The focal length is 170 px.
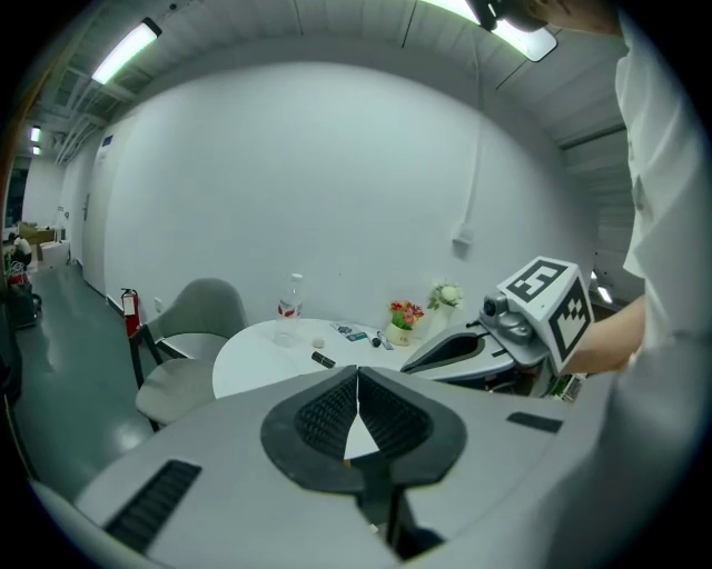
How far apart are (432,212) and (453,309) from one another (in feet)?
1.553

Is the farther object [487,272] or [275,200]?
[487,272]

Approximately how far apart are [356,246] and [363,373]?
693 millimetres

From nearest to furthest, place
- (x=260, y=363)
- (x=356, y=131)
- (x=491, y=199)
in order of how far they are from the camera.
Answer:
(x=260, y=363) → (x=356, y=131) → (x=491, y=199)

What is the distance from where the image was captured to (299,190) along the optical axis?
69.0cm

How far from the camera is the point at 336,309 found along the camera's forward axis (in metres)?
0.801

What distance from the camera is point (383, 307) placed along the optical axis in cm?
81.0

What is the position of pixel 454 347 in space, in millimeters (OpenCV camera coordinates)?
(112, 72, 170)

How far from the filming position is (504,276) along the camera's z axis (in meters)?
0.809

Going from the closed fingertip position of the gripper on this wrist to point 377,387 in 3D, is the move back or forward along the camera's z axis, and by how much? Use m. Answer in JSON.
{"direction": "back", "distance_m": 0.025}

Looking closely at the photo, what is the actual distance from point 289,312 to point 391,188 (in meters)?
0.679

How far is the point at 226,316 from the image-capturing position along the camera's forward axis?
26.77 inches

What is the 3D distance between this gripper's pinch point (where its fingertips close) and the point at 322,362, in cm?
41.5

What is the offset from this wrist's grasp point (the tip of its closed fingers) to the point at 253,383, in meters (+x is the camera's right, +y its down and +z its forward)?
(-0.245, 0.177, 0.209)

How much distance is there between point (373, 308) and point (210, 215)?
98.5 centimetres

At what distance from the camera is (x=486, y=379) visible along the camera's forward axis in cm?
11.5

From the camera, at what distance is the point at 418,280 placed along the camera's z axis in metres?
0.793

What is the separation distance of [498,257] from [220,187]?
1567 mm

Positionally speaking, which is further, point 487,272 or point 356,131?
point 487,272

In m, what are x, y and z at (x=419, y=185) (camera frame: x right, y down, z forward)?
(0.305, -0.476, 0.706)

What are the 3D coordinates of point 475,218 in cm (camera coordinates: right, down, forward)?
(63.0, -34.9, 74.3)

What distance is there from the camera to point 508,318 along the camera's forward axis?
0.427 feet

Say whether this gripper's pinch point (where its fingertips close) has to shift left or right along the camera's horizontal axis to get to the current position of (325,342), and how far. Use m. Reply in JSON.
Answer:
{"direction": "left", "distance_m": 0.120}

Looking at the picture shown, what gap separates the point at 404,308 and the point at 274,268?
634mm

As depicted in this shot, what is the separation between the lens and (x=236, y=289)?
0.754 metres

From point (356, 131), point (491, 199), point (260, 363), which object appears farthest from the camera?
point (491, 199)
